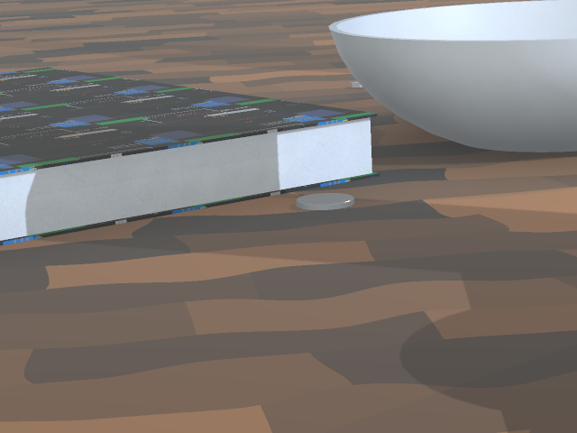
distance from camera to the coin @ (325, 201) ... 48.6 cm
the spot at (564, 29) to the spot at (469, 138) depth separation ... 10.2 cm
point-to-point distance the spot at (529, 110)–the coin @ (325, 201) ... 8.9 cm
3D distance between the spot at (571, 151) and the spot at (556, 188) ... 6.7 cm
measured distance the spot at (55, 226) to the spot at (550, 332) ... 17.8 cm
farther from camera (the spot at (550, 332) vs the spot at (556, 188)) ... the spot at (556, 188)
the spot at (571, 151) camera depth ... 56.3 cm
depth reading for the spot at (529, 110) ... 53.0 cm
